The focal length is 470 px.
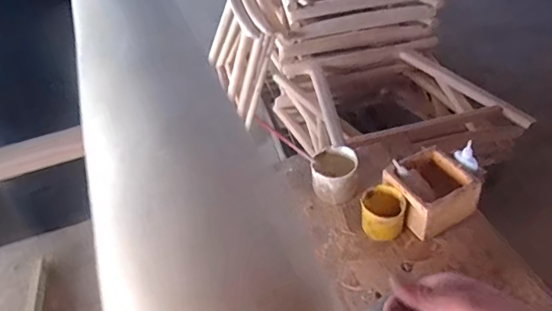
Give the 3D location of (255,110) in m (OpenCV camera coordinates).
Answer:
(-0.092, -0.199, 2.046)

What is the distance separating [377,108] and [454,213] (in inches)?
50.62

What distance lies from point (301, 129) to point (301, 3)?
50.0cm

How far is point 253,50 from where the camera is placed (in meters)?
1.867

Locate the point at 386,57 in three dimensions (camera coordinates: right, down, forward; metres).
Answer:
(0.447, -0.395, 1.874)

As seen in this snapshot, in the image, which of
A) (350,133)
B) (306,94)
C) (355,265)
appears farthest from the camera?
(306,94)

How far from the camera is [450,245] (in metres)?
0.796

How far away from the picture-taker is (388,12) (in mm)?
2030

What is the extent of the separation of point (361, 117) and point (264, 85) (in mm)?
461

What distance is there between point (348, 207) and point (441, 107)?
1.075m

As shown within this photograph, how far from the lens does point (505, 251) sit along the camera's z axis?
75.0 centimetres

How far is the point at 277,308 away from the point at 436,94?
1.817m

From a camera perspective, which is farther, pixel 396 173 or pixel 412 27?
pixel 412 27

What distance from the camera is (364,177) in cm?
88.2

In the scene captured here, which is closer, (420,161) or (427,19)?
(420,161)

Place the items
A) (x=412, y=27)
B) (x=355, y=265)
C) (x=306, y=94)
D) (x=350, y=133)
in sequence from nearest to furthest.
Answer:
(x=355, y=265) → (x=350, y=133) → (x=306, y=94) → (x=412, y=27)

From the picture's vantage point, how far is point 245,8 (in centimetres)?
193.1

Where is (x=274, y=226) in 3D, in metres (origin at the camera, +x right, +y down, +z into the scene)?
(0.000, 0.017, 0.112)

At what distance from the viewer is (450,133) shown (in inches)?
63.58

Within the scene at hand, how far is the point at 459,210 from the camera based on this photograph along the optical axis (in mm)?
775

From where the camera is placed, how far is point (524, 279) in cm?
72.0

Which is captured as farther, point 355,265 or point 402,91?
point 402,91

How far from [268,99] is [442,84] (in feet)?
2.428
